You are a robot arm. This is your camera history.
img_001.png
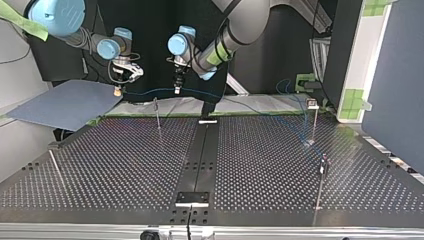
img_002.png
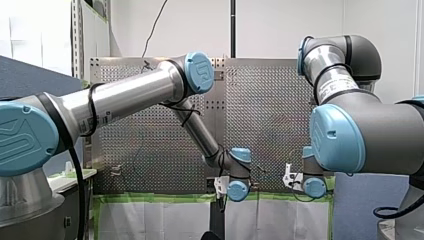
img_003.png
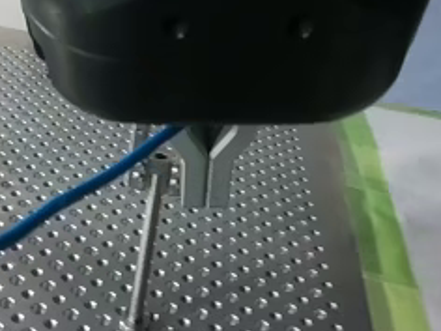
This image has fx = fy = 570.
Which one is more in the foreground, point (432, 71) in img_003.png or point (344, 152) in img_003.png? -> Point (344, 152) in img_003.png.
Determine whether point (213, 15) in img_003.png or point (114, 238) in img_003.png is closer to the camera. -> Point (213, 15) in img_003.png.
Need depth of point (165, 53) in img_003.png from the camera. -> 0.081 m.
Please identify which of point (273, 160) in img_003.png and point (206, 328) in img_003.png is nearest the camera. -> Point (206, 328) in img_003.png.
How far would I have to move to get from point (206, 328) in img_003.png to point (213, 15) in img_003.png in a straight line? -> 0.306 m.
